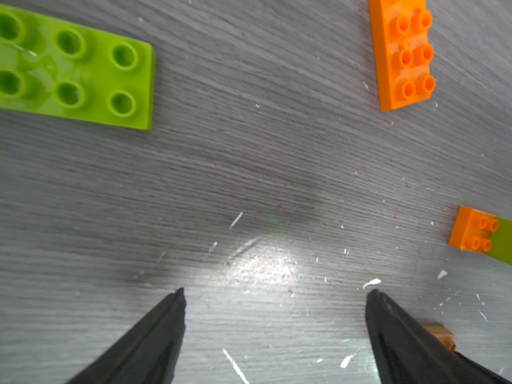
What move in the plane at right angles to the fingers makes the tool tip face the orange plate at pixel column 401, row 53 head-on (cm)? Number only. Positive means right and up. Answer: (7.0, 9.5)
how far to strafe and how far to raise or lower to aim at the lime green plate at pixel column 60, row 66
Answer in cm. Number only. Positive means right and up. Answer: (-7.5, 8.9)
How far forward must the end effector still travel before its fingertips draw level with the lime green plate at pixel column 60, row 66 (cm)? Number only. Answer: 2.3
